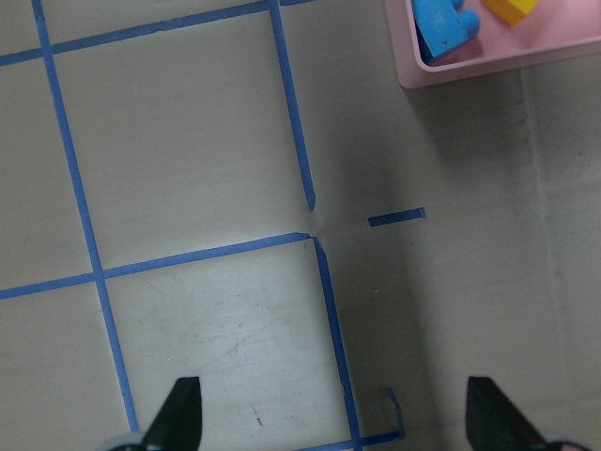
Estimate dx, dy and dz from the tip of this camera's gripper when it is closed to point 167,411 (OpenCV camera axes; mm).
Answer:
(-50, -6, -39)

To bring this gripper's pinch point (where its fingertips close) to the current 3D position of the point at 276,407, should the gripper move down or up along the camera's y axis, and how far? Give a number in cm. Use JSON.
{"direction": "down", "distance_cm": 14.1}

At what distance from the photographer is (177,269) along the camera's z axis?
18.49 inches

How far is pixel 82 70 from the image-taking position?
454mm

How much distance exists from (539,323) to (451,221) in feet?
0.486

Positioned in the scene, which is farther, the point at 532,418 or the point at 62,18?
the point at 532,418

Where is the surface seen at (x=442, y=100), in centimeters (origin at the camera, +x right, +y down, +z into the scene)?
(14.5, -13.2, 45.2)

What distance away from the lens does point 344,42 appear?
17.67 inches

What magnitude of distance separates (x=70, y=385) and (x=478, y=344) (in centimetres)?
45.0

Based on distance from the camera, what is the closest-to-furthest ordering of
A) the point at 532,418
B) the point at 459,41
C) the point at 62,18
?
the point at 459,41
the point at 62,18
the point at 532,418

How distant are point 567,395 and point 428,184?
27.9 centimetres

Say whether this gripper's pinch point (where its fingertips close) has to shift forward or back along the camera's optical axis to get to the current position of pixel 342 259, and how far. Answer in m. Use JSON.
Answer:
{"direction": "forward", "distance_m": 0.307}

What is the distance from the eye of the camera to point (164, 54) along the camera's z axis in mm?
452

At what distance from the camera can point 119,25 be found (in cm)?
45.0

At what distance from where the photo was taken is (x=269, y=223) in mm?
465

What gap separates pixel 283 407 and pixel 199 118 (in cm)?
32.5

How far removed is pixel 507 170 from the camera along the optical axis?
1.500ft

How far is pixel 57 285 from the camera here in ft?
1.550

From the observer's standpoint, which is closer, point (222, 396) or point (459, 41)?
point (459, 41)

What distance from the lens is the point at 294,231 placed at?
465mm

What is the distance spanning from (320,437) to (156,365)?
198 mm

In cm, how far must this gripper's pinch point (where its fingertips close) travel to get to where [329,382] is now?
33.8

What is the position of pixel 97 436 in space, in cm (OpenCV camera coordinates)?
(-23.0, 23.4, 48.6)

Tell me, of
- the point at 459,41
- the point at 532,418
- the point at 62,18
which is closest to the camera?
the point at 459,41

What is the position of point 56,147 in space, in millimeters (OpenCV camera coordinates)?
(-261, -85, 461)

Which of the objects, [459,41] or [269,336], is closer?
[459,41]

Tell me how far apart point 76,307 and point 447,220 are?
1.350 feet
